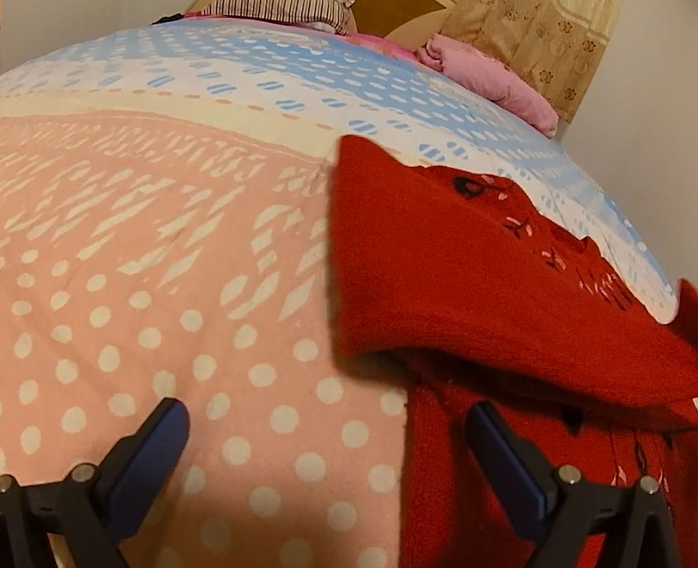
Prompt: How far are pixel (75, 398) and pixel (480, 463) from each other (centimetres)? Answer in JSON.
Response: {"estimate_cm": 13.8}

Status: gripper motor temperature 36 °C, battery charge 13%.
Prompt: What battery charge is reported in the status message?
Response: The reported battery charge is 13%.

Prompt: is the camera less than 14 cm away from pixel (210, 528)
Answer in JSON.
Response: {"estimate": true}

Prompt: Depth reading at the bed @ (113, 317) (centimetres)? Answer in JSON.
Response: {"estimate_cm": 10.7}

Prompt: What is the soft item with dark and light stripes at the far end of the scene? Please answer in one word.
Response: Pillow

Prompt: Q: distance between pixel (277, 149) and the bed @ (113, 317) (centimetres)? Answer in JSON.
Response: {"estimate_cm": 16.9}

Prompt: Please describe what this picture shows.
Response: A two-jawed gripper is positioned over a bed with a patterned pink, white and blue cover, on which a partly folded red knitted garment lies.

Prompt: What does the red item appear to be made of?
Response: Knitted fabric

